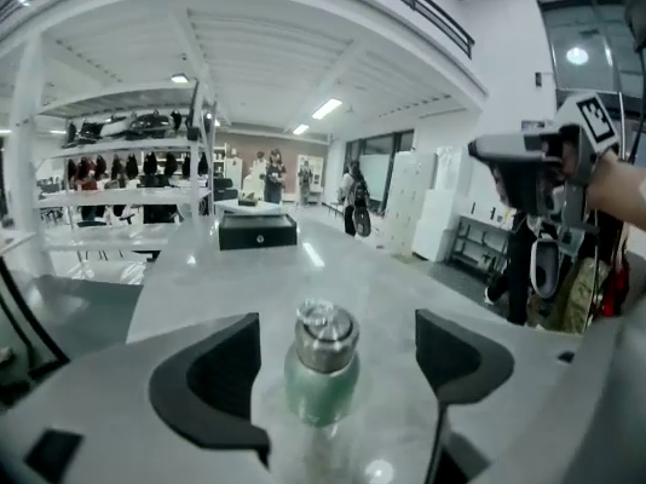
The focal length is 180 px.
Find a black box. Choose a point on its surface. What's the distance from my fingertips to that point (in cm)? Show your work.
Where the fingertips would meet: pixel (352, 309), depth: about 11.0 cm
Black box: pixel (238, 230), depth: about 50.5 cm
Ahead = object depth - fingertip depth = 50.5 - 11.0 = 39.5 cm
Right of the fingertips: about -31.0 cm
Down from the fingertips: about -3.8 cm
Total distance = sqrt(ahead^2 + right^2 + down^2) = sqrt(39.5^2 + (-31.0)^2 + (-3.8)^2) = 50.4 cm
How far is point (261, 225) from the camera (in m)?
0.54
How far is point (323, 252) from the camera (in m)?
0.58
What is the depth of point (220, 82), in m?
2.56
